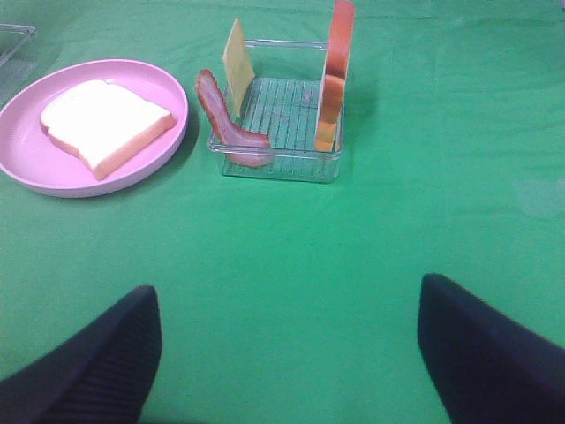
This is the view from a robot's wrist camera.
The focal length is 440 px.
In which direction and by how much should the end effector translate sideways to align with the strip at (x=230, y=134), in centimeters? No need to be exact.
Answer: Left 5 centimeters.
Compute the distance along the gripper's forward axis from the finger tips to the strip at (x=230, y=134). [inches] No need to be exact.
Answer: 14 inches.
